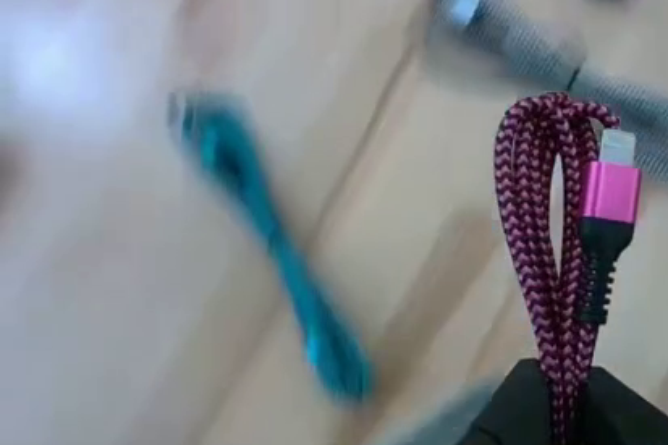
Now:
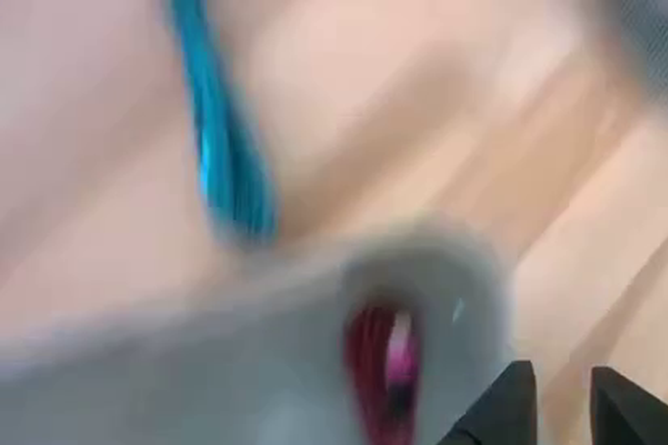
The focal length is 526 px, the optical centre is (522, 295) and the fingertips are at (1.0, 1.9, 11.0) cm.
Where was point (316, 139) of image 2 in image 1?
[390, 305]
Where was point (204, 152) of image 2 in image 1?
[311, 344]
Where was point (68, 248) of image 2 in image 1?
[225, 439]
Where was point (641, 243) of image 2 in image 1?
out of view
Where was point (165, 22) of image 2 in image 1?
[260, 249]
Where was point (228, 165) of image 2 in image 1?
[330, 347]
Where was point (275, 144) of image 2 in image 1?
[360, 316]
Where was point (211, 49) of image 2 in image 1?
[296, 262]
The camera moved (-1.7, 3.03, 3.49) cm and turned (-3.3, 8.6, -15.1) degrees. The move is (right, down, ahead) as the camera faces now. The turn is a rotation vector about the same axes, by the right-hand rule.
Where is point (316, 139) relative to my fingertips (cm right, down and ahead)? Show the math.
Same point in image 1: (390, 305)
Lens distortion: small
Corrected for the turn = (390, 305) rotated by (3.3, -8.6, 15.1) degrees = (309, 227)
Disparity in y = 227 − 139 = 88 px
Pixels from centre = 227 − 295 = -68 px
Depth = (focal length × move down − pixels from centre × move ahead) / disparity = (526 × 3.03 − (-68) × 3.49) / 88 = (1593.78 − (-237.32)) / 88 = 1831.1 / 88 = 20.8 cm
Right of the camera = (x − centre x) × depth / focal length = (316 − 522) × 20.8 / 526 = -8.1 cm
Down from the camera = (y − centre y) × depth / focal length = (139 − 295) × 20.8 / 526 = -6.2 cm
From the fingertips = (right, down, depth) − fingertips = (-8.1, -6.2, 20.8) − (1.0, 1.9, 11.0) = (-9.1, -8.1, 9.8) cm
Would the fingertips close on that exact spot? no
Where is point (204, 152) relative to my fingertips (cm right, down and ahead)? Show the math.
Same point in image 1: (311, 344)
Lens distortion: small
Corrected for the turn = (311, 344) rotated by (3.3, -8.6, 15.1) degrees = (212, 245)
Disparity in y = 245 − 152 = 93 px
Pixels from centre = 245 − 295 = -50 px
Depth = (focal length × move down − pixels from centre × move ahead) / disparity = (526 × 3.03 − (-50) × 3.49) / 93 = (1593.78 − (-174.5)) / 93 = 1768.28 / 93 = 19.0 cm
Right of the camera ≈ -11.7 cm
Down from the camera ≈ -5.2 cm
From the fingertips = (right, down, depth) − fingertips = (-11.7, -5.2, 19.0) − (1.0, 1.9, 11.0) = (-12.7, -7.1, 8.0) cm
Would the fingertips close on that exact spot? no
